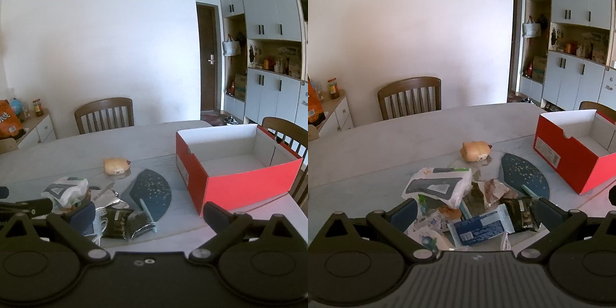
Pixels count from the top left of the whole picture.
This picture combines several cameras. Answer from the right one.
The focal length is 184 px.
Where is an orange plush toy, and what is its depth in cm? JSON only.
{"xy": [475, 151], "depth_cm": 43.6}
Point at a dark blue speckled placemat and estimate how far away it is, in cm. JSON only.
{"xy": [524, 175], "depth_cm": 42.7}
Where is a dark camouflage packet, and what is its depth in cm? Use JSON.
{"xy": [522, 213], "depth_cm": 29.8}
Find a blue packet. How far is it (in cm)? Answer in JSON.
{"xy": [479, 229], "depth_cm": 27.9}
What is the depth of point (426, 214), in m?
0.32
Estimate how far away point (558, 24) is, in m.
1.98
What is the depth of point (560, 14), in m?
1.77
